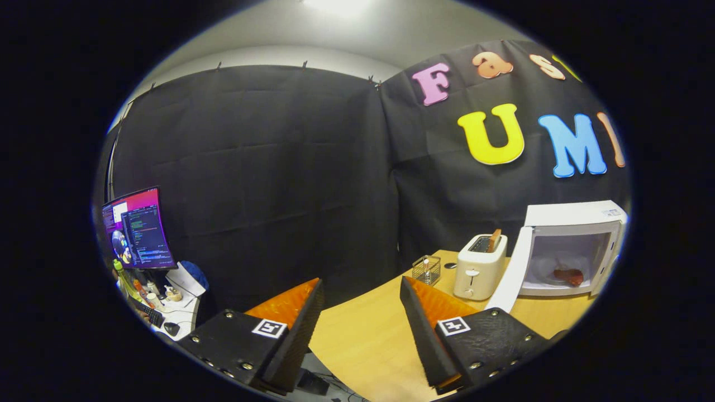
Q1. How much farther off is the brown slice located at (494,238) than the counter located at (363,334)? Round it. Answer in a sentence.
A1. From the camera, the brown slice located at (494,238) is more distant than the counter located at (363,334) by 6 cm.

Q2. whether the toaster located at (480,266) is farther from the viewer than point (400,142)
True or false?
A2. false

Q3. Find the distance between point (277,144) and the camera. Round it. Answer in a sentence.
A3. From where the picture was taken, point (277,144) is about 70 cm away.

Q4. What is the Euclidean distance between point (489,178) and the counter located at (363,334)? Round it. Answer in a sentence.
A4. The straight-line distance between point (489,178) and the counter located at (363,334) is 83 cm.

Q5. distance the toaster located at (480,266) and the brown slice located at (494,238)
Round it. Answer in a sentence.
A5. The toaster located at (480,266) and the brown slice located at (494,238) sit about 12 cm from each other.

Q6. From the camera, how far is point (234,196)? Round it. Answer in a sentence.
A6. The depth of point (234,196) is 61 cm.

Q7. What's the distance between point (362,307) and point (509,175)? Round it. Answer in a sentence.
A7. The distance separating point (362,307) and point (509,175) is roughly 82 cm.

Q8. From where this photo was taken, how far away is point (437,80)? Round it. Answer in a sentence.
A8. Relative to the camera, point (437,80) sits at a depth of 74 cm.

